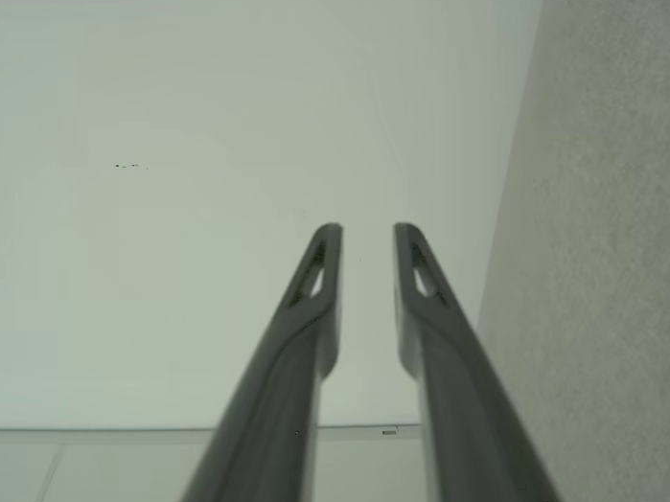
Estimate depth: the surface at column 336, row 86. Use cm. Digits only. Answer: 59.2
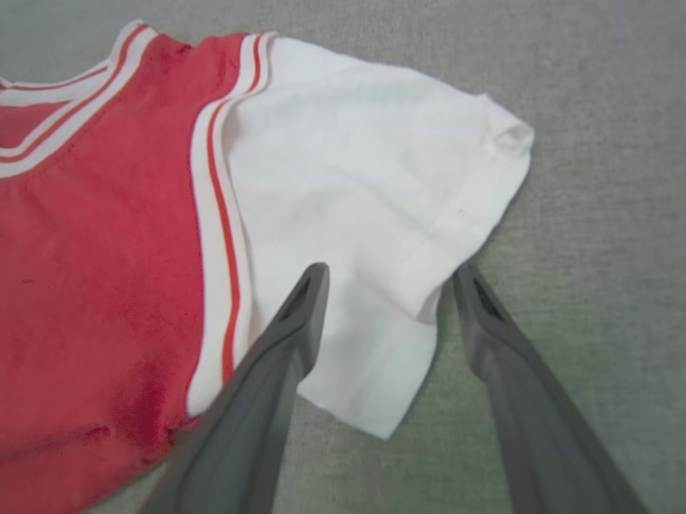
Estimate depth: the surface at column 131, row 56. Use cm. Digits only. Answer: 18.5
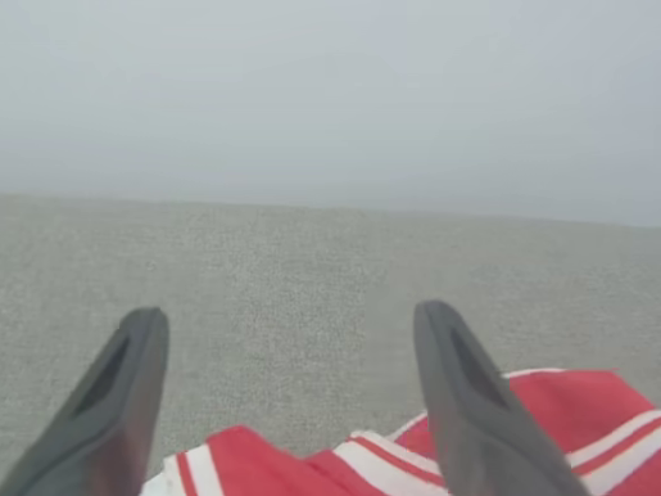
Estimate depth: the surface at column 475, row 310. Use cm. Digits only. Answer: 36.4
